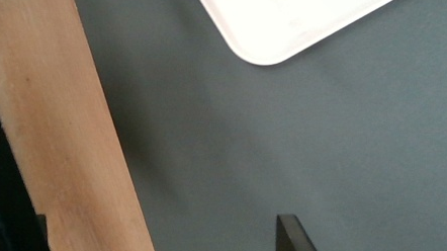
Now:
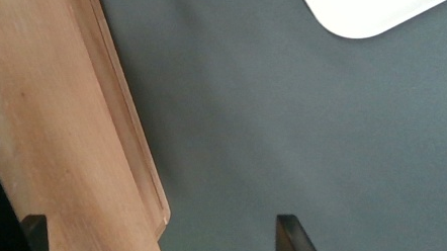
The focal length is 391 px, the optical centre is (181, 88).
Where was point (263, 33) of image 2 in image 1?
[188, 59]
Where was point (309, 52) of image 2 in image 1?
[228, 76]
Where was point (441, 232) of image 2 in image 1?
[353, 246]
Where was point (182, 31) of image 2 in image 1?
[119, 56]
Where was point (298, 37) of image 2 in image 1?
[218, 64]
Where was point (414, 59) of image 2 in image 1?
[316, 84]
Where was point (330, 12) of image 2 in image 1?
[242, 41]
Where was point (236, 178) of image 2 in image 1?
[171, 194]
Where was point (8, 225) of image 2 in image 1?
on the gripper
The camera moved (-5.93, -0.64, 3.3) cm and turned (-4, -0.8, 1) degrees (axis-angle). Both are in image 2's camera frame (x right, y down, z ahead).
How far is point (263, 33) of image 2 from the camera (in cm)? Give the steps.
In image 1: (188, 59)
Lens distortion: small
With the camera's turn undone = (188, 59) rotated by (4, 0.8, -1) degrees = (193, 31)
Shift in x = 193 - 263 = -70 px
Pixels from centre = 193 - 181 = 12 px
Depth = (focal length × move right - pixels from centre × move ahead) / shift = (391 × (-5.93) - 12 × 3.3) / (-70) = (-2318.63 - 39.6) / (-70) = -2358.23 / (-70) = 33.7 cm
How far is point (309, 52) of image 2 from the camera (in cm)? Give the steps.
In image 1: (228, 76)
Lens distortion: small
With the camera's turn undone = (228, 76) rotated by (4, 0.8, -1) degrees = (233, 48)
Shift in x = 233 - 309 = -76 px
Pixels from centre = 233 - 181 = 52 px
Depth = (focal length × move right - pixels from centre × move ahead) / shift = (391 × (-5.93) - 52 × 3.3) / (-76) = (-2318.63 - 171.6) / (-76) = -2490.23 / (-76) = 32.8 cm
